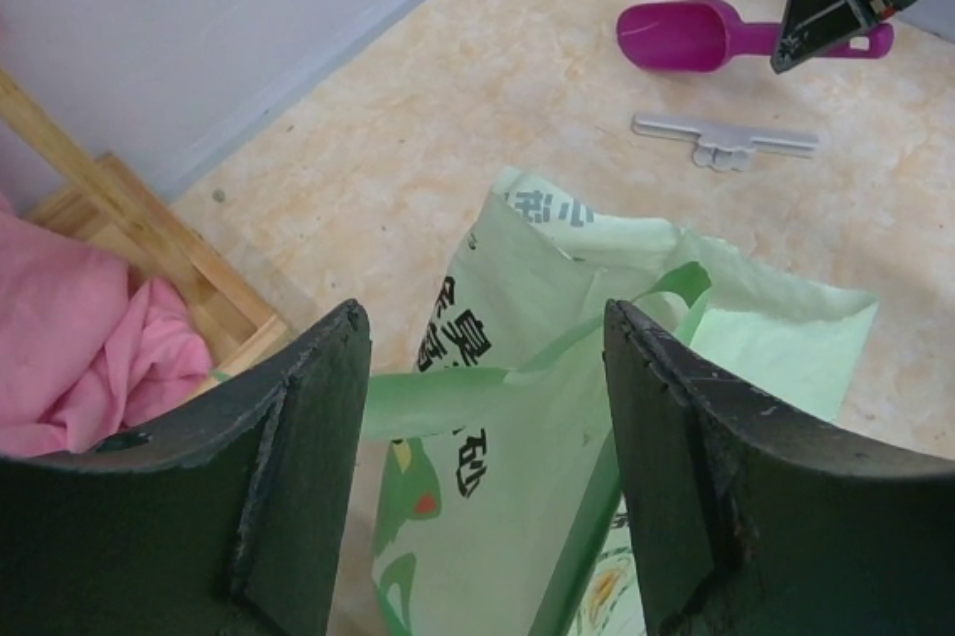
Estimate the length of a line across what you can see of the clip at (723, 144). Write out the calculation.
True size ≈ 4.1 cm
Edge pixels: (720, 171), (726, 124)
Size in the image = √((726 - 720)² + (171 - 124)²) = 47 px
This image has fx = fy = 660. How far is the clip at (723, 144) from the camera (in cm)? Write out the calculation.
Depth = focal length · true size / size in the image = 660 · 4.1 / 47 = 57.6 cm
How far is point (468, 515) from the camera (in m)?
0.262
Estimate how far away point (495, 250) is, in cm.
24.1
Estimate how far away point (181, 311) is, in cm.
49.2
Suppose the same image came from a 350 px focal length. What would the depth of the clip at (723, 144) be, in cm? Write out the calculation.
Depth = focal length · true size / size in the image = 350 · 4.1 / 47 = 30.5 cm
